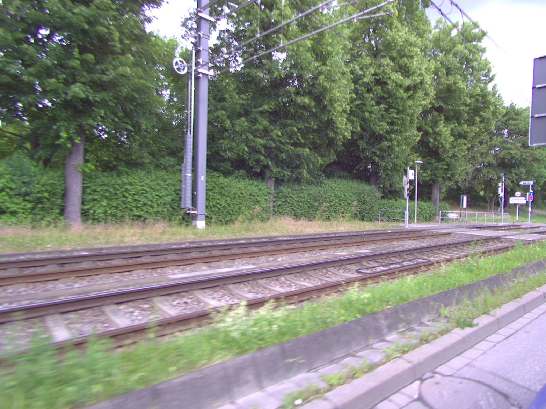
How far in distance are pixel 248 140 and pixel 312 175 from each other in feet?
15.1

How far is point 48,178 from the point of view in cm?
1102

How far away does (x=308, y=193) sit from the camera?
1745cm

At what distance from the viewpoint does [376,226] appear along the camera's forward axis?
17.6 meters

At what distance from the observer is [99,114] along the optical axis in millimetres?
10806

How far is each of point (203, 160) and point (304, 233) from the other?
5856mm

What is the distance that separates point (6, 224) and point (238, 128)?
27.5 ft

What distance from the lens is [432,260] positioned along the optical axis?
9.19 metres

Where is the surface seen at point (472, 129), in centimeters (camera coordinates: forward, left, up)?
(2900, -1708, 615)

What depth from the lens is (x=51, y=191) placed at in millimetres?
11092

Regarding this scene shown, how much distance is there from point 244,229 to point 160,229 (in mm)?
3017

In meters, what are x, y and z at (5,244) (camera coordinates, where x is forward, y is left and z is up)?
(8.51, 6.35, -0.92)

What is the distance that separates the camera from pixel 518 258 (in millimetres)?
7069

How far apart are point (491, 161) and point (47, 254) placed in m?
47.7

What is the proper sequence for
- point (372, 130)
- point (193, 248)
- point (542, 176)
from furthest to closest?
point (542, 176)
point (372, 130)
point (193, 248)

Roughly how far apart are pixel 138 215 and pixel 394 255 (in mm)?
8912

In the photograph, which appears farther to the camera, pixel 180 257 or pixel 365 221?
pixel 365 221

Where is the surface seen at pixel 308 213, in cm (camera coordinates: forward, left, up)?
(1761, -181, -43)

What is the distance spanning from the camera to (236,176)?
615 inches

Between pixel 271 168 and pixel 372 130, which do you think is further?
pixel 372 130

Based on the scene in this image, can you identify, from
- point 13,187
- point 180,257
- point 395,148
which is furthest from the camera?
point 395,148

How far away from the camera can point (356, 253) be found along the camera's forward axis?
9969mm

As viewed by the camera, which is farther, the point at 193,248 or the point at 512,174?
the point at 512,174
